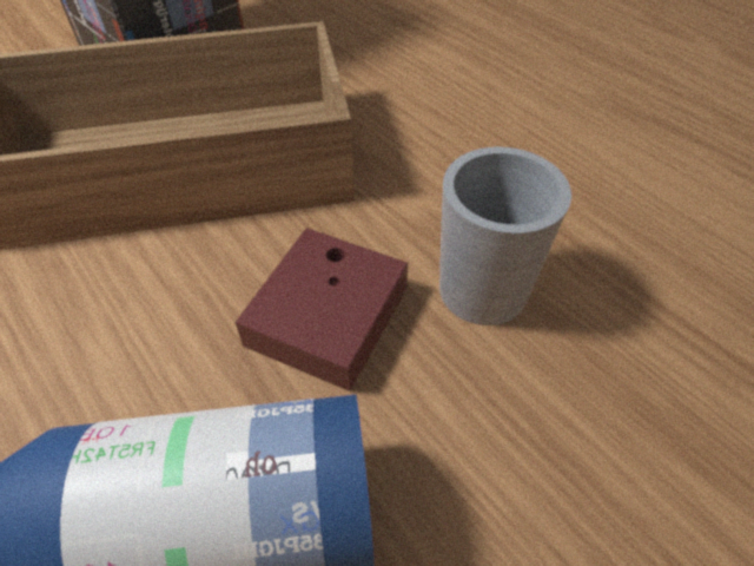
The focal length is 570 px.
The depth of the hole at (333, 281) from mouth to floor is 0.004 meters.
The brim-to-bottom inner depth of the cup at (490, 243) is 0.066 meters.
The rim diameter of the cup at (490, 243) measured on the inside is 0.044 meters.
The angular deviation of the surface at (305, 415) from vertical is 62 deg.
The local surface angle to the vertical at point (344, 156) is 0 deg.
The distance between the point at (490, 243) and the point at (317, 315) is 0.082 meters.
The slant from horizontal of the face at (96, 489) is 7 deg.
